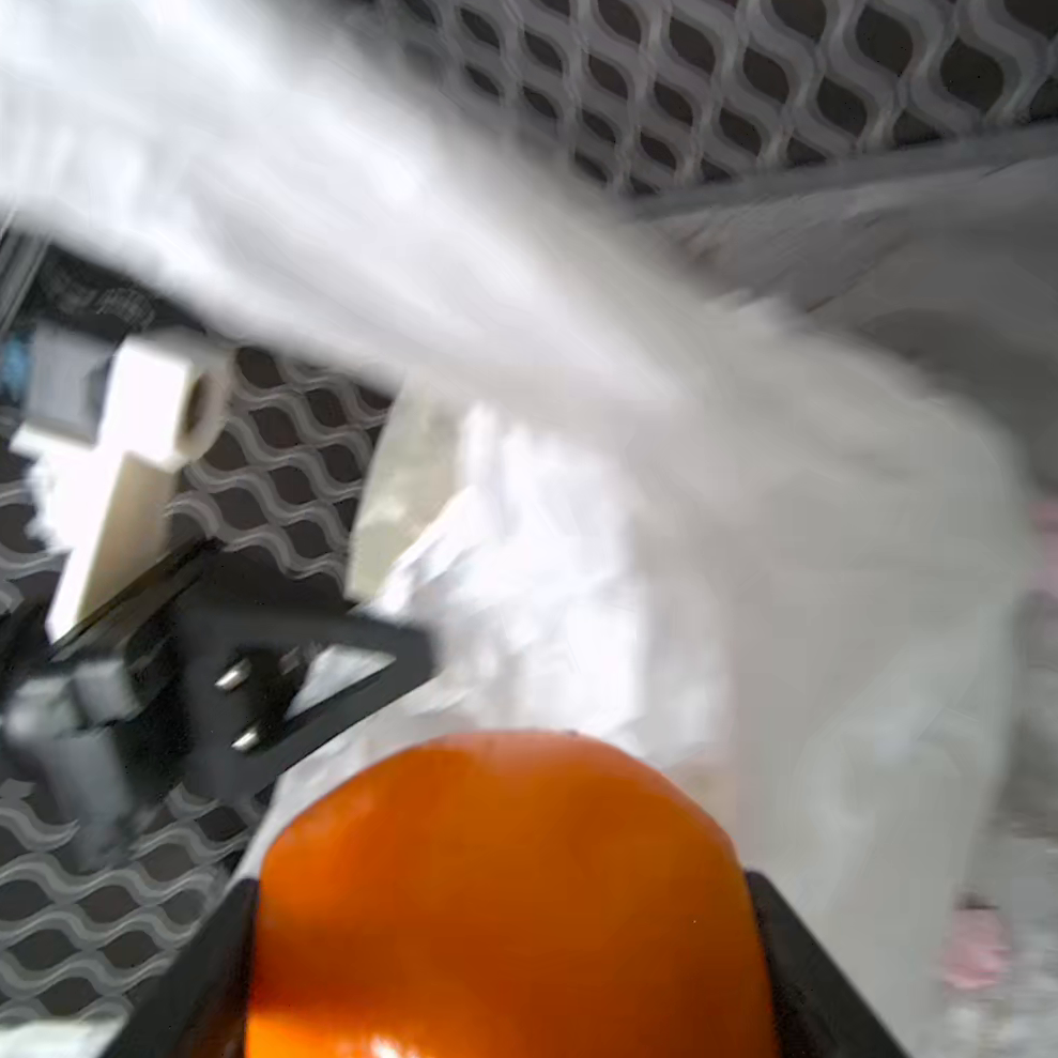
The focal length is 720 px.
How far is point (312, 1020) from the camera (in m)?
0.065
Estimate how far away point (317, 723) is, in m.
0.233
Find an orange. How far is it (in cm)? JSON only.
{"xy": [507, 1001], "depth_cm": 6.2}
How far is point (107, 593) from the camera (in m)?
0.220
